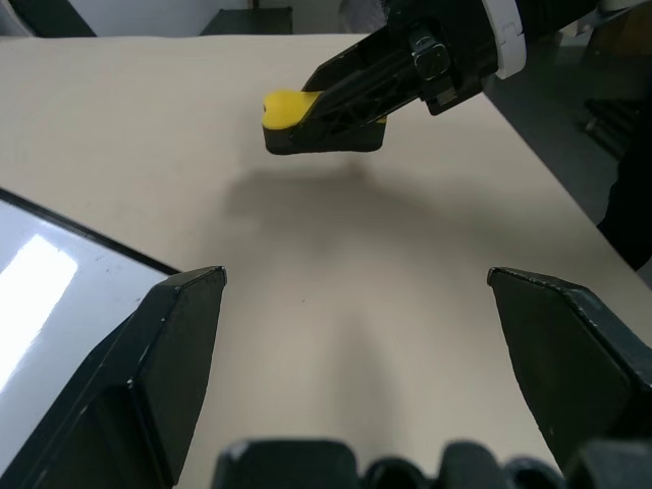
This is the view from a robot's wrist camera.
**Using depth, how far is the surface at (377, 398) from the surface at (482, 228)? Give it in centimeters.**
12.3

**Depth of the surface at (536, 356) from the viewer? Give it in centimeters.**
8.2

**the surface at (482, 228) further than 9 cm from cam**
Yes.

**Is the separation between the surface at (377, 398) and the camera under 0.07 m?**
No.

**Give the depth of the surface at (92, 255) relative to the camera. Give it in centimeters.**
14.6

